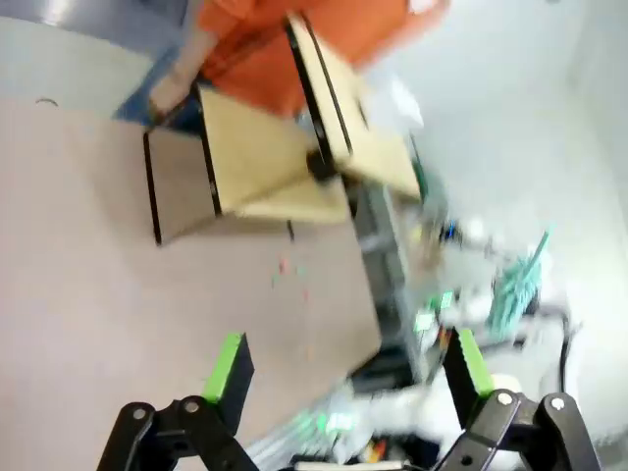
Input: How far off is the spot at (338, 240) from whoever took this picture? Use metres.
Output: Somewhere near 1.11 metres.
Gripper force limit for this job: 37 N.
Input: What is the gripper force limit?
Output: The gripper force limit is 37 N.
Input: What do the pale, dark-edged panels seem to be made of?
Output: They seem to be made of wood.
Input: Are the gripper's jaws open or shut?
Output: The gripper's jaws are open.
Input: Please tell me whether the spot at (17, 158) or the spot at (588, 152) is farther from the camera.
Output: The spot at (588, 152) is further.
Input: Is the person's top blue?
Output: No, the person's top is orange.
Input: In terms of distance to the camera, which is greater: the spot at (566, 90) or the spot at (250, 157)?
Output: The spot at (566, 90) is further.
